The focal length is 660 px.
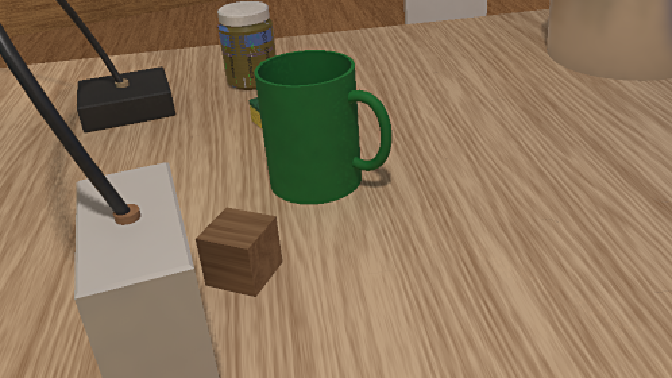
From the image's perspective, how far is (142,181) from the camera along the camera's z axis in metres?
0.42

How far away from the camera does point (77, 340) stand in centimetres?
46.1

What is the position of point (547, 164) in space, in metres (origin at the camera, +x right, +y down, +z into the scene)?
(0.199, -0.024, 0.618)

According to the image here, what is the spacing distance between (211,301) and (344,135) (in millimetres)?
180

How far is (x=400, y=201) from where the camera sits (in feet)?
1.91

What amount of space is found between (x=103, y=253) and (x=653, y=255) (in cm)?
38.8

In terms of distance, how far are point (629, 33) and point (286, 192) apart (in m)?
0.45

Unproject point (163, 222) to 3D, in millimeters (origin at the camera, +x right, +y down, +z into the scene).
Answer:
(-99, 19, 382)

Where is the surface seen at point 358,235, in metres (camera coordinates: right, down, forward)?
(0.018, 0.038, 0.542)

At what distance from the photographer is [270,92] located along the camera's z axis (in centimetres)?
54.2

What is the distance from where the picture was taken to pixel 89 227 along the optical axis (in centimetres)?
38.3

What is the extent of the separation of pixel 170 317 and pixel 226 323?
4.40 inches

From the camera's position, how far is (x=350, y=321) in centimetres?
45.6

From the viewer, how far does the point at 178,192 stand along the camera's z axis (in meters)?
0.62

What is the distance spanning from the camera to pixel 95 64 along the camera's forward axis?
946mm

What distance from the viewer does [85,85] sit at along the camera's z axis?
2.585 ft
